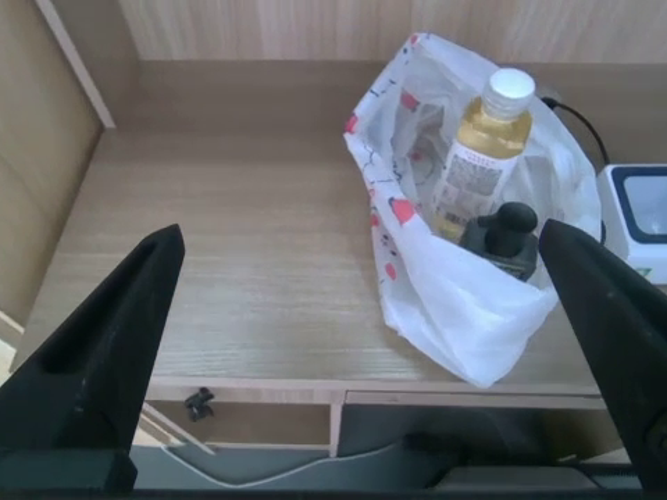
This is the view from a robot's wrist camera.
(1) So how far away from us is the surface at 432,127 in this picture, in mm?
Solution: ~565 millimeters
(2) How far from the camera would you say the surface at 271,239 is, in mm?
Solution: ~498 millimeters
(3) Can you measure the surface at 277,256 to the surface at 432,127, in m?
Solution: ~0.250 meters
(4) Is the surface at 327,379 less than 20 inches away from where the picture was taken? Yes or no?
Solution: yes
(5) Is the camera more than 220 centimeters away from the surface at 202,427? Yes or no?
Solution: no
